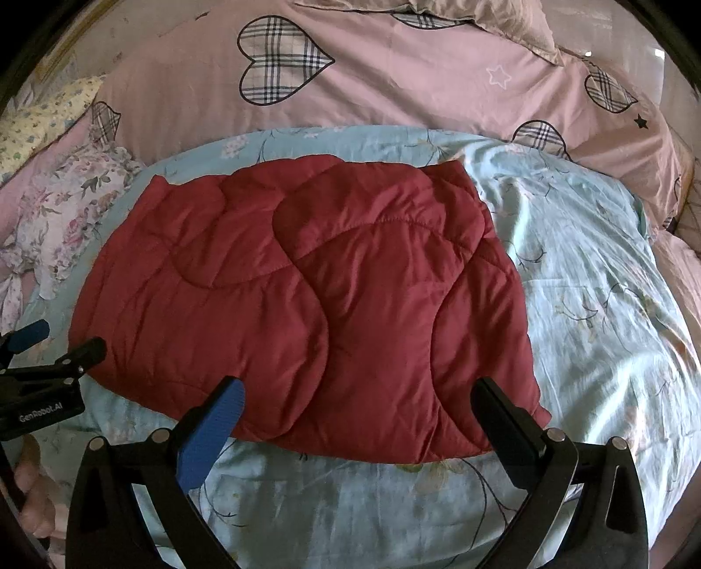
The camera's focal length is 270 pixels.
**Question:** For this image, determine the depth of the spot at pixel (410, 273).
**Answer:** around 18.2 centimetres

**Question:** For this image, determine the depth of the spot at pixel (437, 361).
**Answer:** around 15.6 centimetres

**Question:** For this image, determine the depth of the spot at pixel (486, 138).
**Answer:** around 44.9 centimetres

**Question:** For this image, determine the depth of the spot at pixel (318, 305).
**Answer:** around 17.5 centimetres

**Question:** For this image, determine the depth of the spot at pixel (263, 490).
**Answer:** around 17.6 centimetres

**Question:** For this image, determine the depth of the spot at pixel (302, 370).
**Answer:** around 15.5 centimetres

